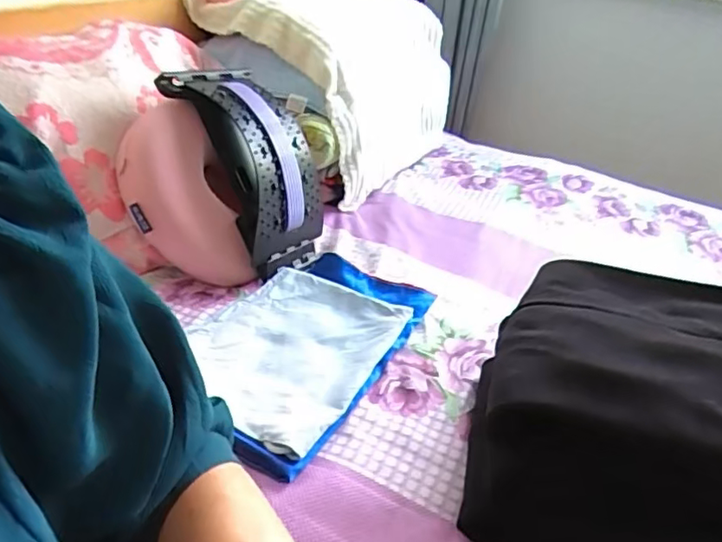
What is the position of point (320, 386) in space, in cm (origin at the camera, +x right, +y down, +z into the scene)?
(-4.4, 12.6, 64.5)

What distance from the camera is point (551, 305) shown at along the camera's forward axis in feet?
1.79

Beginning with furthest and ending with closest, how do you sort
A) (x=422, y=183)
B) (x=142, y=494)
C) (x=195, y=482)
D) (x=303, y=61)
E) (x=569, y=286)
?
(x=422, y=183) → (x=303, y=61) → (x=569, y=286) → (x=195, y=482) → (x=142, y=494)

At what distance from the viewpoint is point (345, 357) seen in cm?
68.6

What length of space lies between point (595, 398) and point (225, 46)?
858 millimetres

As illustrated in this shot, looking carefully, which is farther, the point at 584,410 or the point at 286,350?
the point at 286,350

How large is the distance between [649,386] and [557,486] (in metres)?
0.10

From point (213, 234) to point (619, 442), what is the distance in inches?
22.14

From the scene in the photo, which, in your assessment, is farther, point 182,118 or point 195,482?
point 182,118

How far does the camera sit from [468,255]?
947 mm

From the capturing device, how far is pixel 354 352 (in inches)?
27.15

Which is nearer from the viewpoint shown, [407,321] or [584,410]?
[584,410]

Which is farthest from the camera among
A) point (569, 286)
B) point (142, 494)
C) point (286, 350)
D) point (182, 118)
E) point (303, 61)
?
point (303, 61)

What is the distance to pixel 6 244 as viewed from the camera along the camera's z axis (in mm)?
166

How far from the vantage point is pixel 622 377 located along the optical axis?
17.17 inches

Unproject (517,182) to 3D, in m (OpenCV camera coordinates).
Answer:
(0.315, -0.179, 1.195)

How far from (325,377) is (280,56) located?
58.6cm

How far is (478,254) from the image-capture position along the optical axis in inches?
37.70

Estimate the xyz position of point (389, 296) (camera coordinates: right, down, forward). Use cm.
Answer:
(3.7, 3.4, 78.0)

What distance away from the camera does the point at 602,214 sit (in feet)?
3.65

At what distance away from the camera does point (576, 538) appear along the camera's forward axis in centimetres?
47.8

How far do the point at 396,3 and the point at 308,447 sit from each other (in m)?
0.98

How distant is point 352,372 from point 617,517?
0.30 meters
